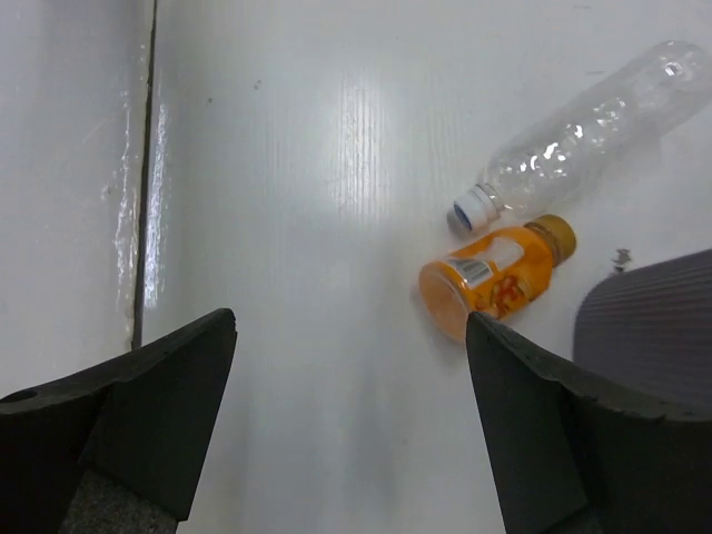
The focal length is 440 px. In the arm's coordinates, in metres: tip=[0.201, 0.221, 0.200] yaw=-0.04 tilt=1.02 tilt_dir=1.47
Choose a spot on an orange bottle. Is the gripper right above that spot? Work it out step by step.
Orange bottle: pixel (493, 277)
Spot straight below the gripper: (335, 323)
Gap right in the picture ≈ 0.101 m
Gap up in the picture ≈ 0.029 m
Picture right, in the arm's axes = (cos(yaw), sin(yaw)) = (cos(-0.04), sin(-0.04)) = (0.999, -0.040)
Picture up, in the arm's axes = (-sin(yaw), cos(yaw)) = (0.040, 0.999)
Move = gap right × picture right + gap up × picture up = 0.101 × (0.999, -0.040) + 0.029 × (0.040, 0.999) = (0.102, 0.025) m
Goal = tip + move = (0.201, 0.221) + (0.102, 0.025) = (0.303, 0.246) m
Length of the move = √(0.102² + 0.025²) = 0.105 m
Lined up (within 0.02 m)? 0.105 ≥ 0.02, so no
